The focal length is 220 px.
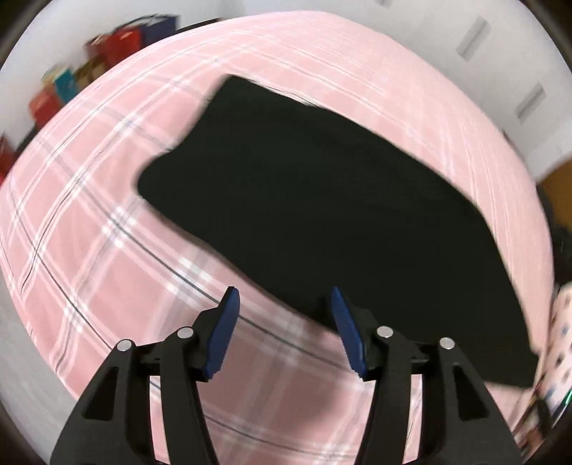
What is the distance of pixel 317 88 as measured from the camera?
25.2 centimetres

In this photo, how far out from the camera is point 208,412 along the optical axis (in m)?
0.105

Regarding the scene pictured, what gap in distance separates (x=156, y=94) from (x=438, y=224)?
1.130 ft

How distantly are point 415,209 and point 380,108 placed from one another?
0.183 metres

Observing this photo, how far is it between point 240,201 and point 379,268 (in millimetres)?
114

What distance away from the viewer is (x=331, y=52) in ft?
1.088

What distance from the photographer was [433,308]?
0.155m

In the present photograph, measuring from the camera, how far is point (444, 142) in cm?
28.6

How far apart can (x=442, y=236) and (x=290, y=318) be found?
16.8cm

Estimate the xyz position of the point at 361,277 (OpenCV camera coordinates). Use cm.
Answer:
(5.6, 3.2, 15.2)

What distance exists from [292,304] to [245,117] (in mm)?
167

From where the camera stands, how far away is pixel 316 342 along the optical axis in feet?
0.452

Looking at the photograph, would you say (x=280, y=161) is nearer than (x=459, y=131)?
Yes

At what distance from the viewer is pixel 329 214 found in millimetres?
163

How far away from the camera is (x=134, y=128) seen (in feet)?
0.554

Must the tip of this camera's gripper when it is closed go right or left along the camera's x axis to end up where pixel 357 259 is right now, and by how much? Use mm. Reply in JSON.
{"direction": "right", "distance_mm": 54}

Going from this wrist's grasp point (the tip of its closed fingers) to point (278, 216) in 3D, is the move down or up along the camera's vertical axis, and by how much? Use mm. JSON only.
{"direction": "up", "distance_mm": 46}

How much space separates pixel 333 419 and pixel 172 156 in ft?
0.798

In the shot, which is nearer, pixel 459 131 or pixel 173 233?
pixel 173 233

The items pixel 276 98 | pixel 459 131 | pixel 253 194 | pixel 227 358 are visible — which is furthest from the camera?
pixel 459 131

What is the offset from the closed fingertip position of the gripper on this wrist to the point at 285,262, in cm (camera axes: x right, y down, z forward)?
(0.1, -1.5, 1.5)

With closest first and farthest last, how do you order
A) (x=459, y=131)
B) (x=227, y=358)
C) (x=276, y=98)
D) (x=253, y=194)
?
(x=227, y=358) < (x=253, y=194) < (x=276, y=98) < (x=459, y=131)

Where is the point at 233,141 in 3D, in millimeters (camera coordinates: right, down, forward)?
(-42, -77, 172)

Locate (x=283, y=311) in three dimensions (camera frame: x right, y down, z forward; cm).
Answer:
(-0.1, 5.2, 14.2)

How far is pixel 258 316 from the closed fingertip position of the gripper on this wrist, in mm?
26

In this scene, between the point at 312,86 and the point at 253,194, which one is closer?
the point at 253,194

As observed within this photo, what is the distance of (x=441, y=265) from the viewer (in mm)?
170
